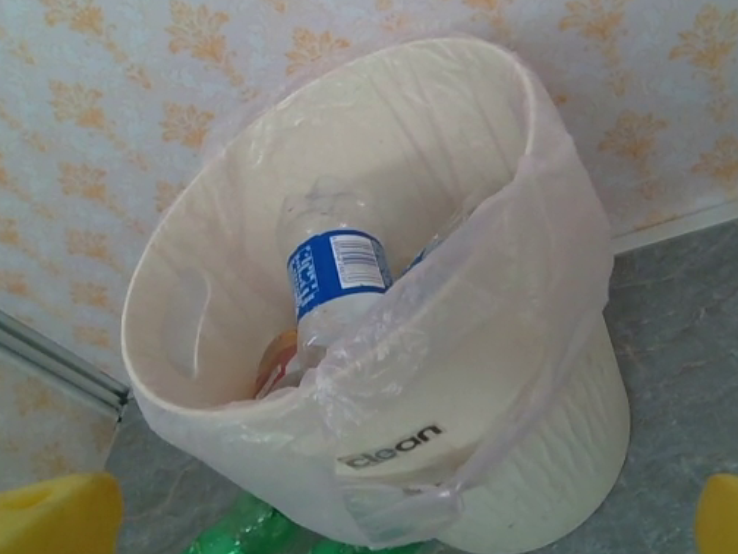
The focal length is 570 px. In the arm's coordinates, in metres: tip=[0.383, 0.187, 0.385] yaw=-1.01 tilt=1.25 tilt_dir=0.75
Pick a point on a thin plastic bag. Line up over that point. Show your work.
Thin plastic bag: at (549, 277)
Spot straight below the gripper: below the image
Gap right in the image ≈ 0.016 m
Gap up in the image ≈ 0.106 m
Image right, in the arm's axes = (cos(yaw), sin(yaw)) = (cos(-1.01), sin(-1.01)) = (0.532, -0.847)
Image up, in the arm's axes = (-sin(yaw), cos(yaw)) = (0.847, 0.532)
Move = gap right × image right + gap up × image up = 0.016 × (0.532, -0.847) + 0.106 × (0.847, 0.532) = (0.098, 0.043) m
New position = tip + move = (0.383, 0.187) + (0.098, 0.043) = (0.481, 0.230) m
Distance to move = √(0.098² + 0.043²) = 0.107 m
Lined up already (within 0.02 m)? 0.107 ≥ 0.02, so no
